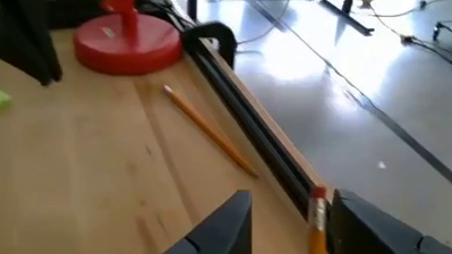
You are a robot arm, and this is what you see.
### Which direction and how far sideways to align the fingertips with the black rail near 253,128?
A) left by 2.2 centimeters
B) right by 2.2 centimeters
A)

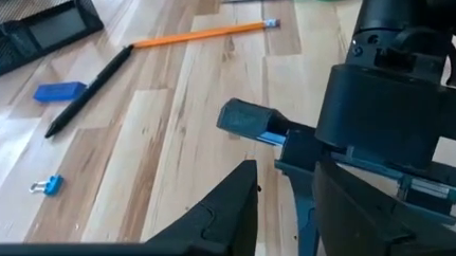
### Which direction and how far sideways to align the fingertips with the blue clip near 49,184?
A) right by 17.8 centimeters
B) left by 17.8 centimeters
B)

